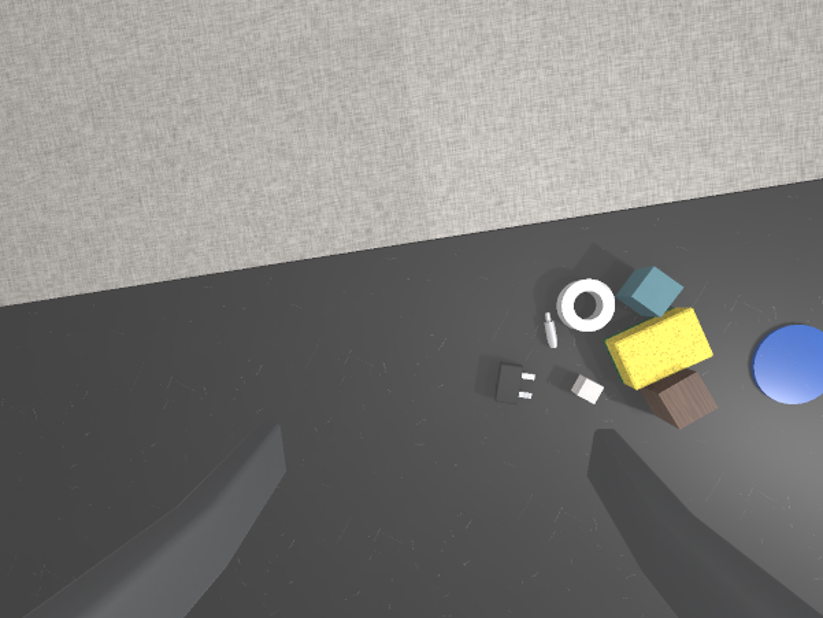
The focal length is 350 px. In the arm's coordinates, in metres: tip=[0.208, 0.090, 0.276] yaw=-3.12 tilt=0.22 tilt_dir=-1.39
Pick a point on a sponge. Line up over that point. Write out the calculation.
Sponge: at (657, 347)
Spot straight below the gripper: (448, 336)
Offset right in the picture: about 0.221 m
Offset up in the picture: about -0.004 m
Picture right, in the arm's axes = (cos(yaw), sin(yaw)) = (cos(-3.12), sin(-3.12)) = (-1.000, -0.022)
Picture up, in the arm's axes = (-sin(yaw), cos(yaw)) = (0.022, -1.000)
Move = offset right * picture right + offset up * picture up = 0.221 * (-1.000, -0.022) + (-0.004) * (0.022, -1.000) = (-0.221, -0.001) m
New position = tip + move = (0.208, 0.090) + (-0.221, -0.001) = (-0.013, 0.089) m
Length of the move = sqrt((-0.221)^2 + (-0.001)^2) = 0.221 m
Lined up before the move (within 0.02 m)? 0.221 >= 0.02, so no
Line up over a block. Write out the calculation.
Block: at (649, 292)
Spot straight below the gripper: (448, 336)
Offset right in the picture: about 0.206 m
Offset up in the picture: about 0.054 m
Picture right, in the arm's axes = (cos(yaw), sin(yaw)) = (cos(-3.12), sin(-3.12)) = (-1.000, -0.022)
Picture up, in the arm's axes = (-sin(yaw), cos(yaw)) = (0.022, -1.000)
Move = offset right * picture right + offset up * picture up = 0.206 * (-1.000, -0.022) + 0.054 * (0.022, -1.000) = (-0.205, -0.059) m
New position = tip + move = (0.208, 0.090) + (-0.205, -0.059) = (0.003, 0.031) m
Length of the move = sqrt((-0.205)^2 + (-0.059)^2) = 0.213 m
Lined up before the move (within 0.02 m)? 0.213 >= 0.02, so no
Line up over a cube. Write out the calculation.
Cube: at (586, 389)
Spot straight below the gripper: (448, 336)
Offset right in the picture: about 0.154 m
Offset up in the picture: about -0.053 m
Picture right, in the arm's axes = (cos(yaw), sin(yaw)) = (cos(-3.12), sin(-3.12)) = (-1.000, -0.022)
Picture up, in the arm's axes = (-sin(yaw), cos(yaw)) = (0.022, -1.000)
Move = offset right * picture right + offset up * picture up = 0.154 * (-1.000, -0.022) + (-0.053) * (0.022, -1.000) = (-0.155, 0.050) m
New position = tip + move = (0.208, 0.090) + (-0.155, 0.050) = (0.053, 0.140) m
Length of the move = sqrt((-0.155)^2 + 0.050^2) = 0.163 m
Lined up before the move (within 0.02 m)? 0.163 >= 0.02, so no
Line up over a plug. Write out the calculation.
Plug: at (511, 382)
Spot straight below the gripper: (448, 336)
Offset right in the picture: about 0.072 m
Offset up in the picture: about -0.050 m
Picture right, in the arm's axes = (cos(yaw), sin(yaw)) = (cos(-3.12), sin(-3.12)) = (-1.000, -0.022)
Picture up, in the arm's axes = (-sin(yaw), cos(yaw)) = (0.022, -1.000)
Move = offset right * picture right + offset up * picture up = 0.072 * (-1.000, -0.022) + (-0.050) * (0.022, -1.000) = (-0.073, 0.048) m
New position = tip + move = (0.208, 0.090) + (-0.073, 0.048) = (0.135, 0.138) m
Length of the move = sqrt((-0.073)^2 + 0.048^2) = 0.087 m
Lined up before the move (within 0.02 m)? 0.087 >= 0.02, so no
